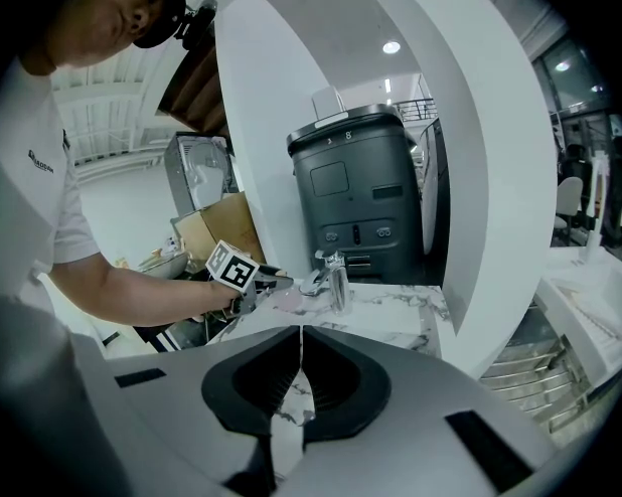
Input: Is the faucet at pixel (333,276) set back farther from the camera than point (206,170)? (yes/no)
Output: no
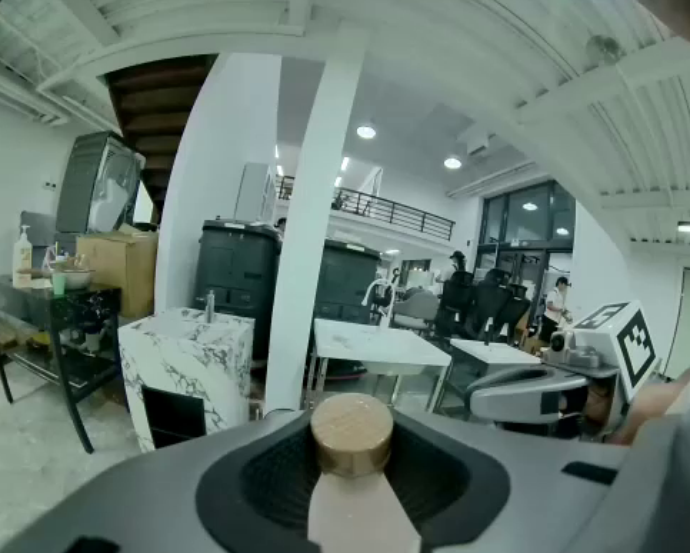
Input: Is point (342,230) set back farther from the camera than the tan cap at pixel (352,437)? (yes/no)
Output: yes
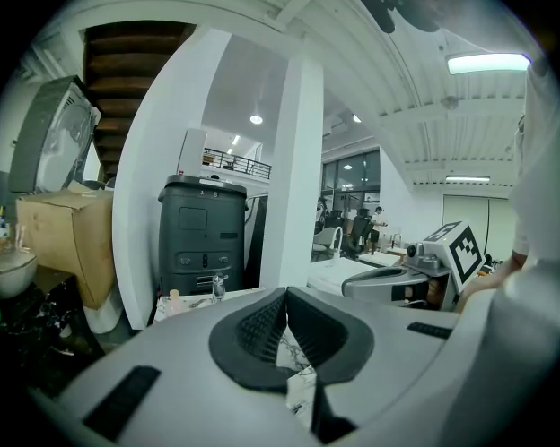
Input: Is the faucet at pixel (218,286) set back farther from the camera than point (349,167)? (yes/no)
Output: no
